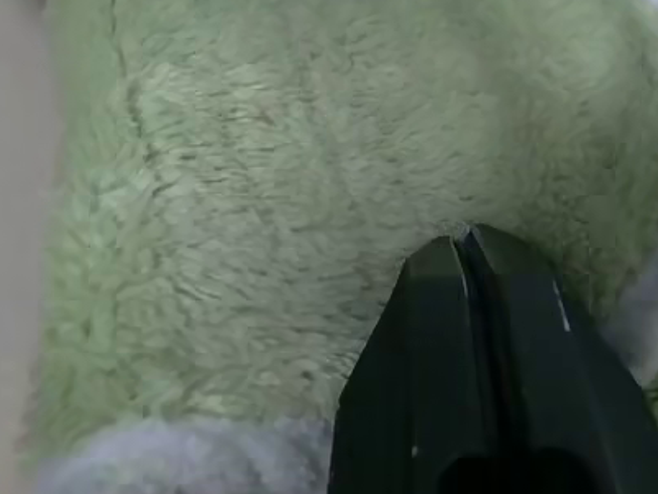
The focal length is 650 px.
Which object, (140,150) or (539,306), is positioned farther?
(140,150)

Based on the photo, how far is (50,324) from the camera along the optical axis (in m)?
0.080

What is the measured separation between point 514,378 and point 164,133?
57 mm

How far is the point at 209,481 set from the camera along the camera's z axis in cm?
7.1

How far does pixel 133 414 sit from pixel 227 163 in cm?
3.5

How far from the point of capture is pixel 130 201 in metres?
0.086

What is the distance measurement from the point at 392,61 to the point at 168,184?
4.0 cm

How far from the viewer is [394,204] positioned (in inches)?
3.58

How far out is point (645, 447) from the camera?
0.186 feet

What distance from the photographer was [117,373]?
2.96 inches

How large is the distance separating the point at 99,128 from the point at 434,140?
0.153 feet

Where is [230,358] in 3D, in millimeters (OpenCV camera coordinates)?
(-11, 13, 78)

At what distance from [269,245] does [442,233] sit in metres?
0.024

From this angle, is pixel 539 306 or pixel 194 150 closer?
pixel 539 306

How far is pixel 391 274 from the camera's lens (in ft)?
0.289

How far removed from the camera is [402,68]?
10.0 cm

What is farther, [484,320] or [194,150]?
[194,150]

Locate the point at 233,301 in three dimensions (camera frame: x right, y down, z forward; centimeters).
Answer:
(-1.1, 0.7, 8.2)

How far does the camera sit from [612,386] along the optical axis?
0.201 feet

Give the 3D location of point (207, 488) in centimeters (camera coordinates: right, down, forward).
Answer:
(-1.3, 2.6, 7.2)
